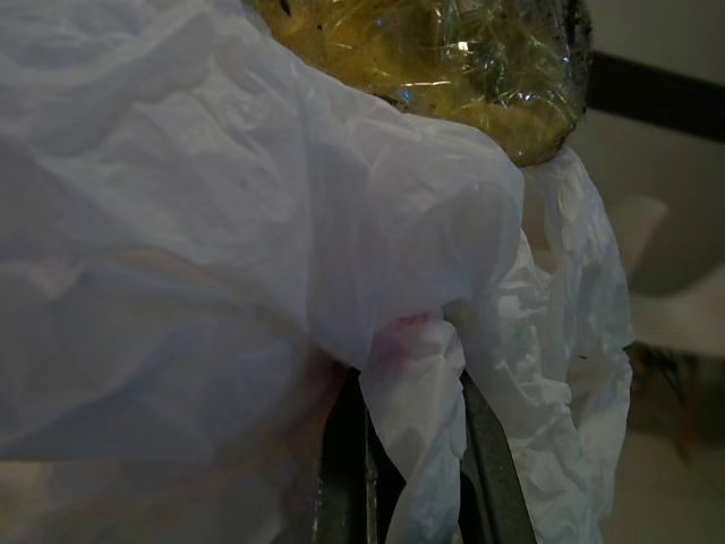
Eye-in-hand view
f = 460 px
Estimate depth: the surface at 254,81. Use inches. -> 2.8 inches
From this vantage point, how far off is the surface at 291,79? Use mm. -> 73 millimeters
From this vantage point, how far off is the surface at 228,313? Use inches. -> 2.7 inches
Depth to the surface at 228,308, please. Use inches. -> 2.7 inches
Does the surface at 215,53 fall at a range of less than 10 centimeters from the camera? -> yep
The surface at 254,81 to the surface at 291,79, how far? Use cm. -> 0.6 centimeters
